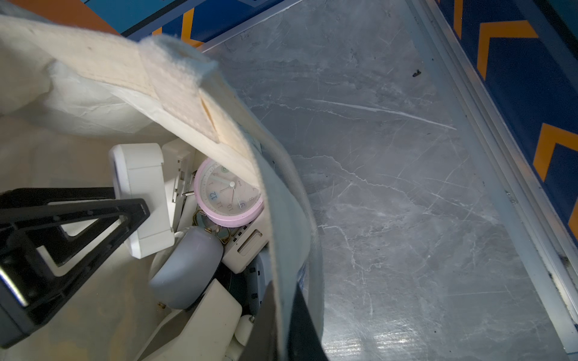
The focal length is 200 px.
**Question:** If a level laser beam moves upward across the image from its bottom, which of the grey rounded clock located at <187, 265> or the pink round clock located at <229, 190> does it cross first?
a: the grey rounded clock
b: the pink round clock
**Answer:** a

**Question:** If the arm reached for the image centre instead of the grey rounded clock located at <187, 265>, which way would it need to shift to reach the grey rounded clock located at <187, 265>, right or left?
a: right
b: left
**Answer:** b

